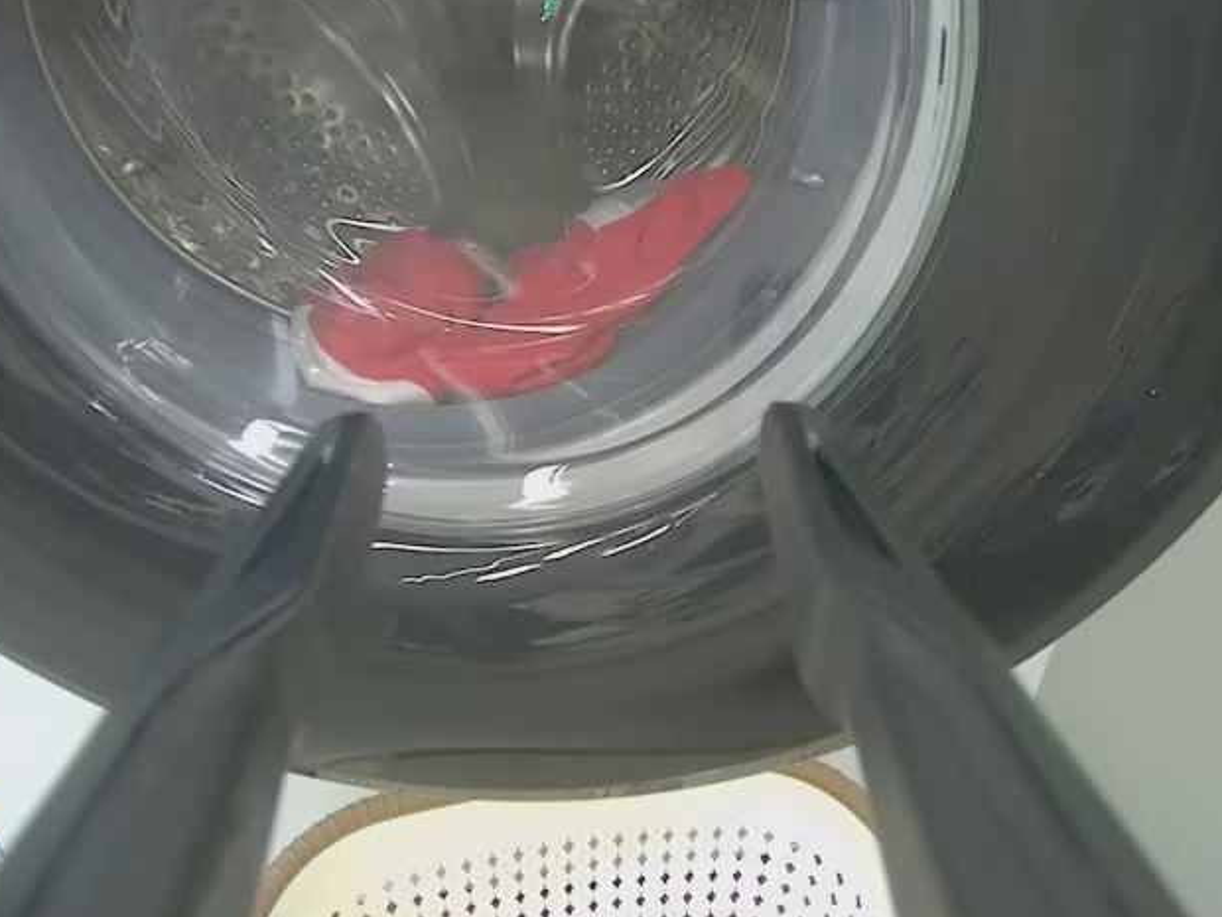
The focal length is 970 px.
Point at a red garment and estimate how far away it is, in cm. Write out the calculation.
Location: (397, 326)
Edges: (318, 342), (679, 268)
Span in pixels = √((679 − 318)² + (342 − 268)²) = 369 px
True span ≈ 15.5 cm
Depth = focal length × true span ÷ span in pixels = 970 × 15.5 ÷ 369 = 40.7 cm
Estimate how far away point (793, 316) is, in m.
0.367
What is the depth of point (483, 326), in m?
0.411
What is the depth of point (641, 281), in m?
0.406
